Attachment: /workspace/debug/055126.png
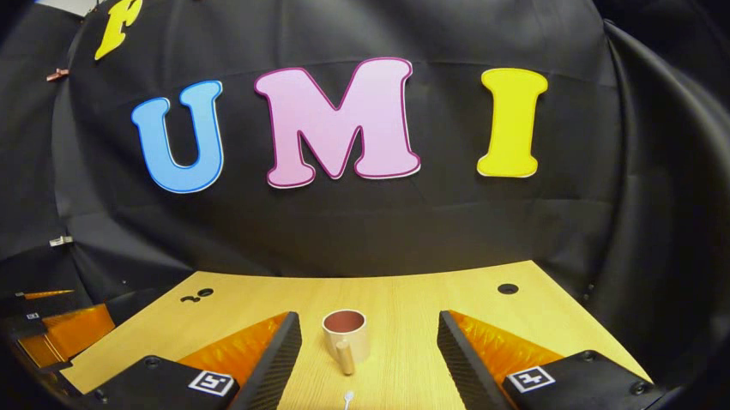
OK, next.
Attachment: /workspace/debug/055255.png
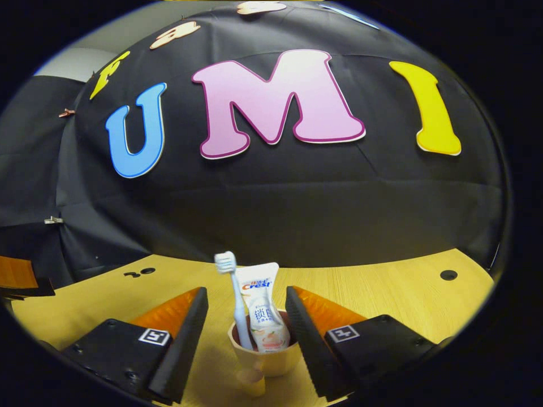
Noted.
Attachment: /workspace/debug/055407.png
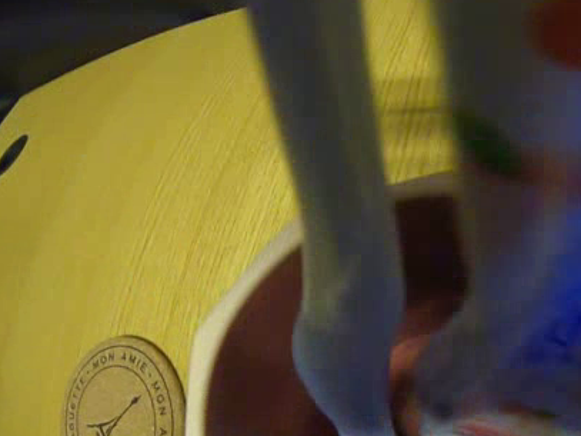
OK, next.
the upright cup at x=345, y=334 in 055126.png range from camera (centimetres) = 40.1
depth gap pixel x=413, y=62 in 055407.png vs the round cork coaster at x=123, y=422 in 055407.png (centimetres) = 4.9
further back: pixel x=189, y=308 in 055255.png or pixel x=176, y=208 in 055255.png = pixel x=176, y=208 in 055255.png
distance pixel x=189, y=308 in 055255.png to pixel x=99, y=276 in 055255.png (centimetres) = 60.7
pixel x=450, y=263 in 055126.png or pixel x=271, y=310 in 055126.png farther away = pixel x=450, y=263 in 055126.png
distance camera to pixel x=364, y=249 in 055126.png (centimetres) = 72.0
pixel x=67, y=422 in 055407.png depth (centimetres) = 21.6
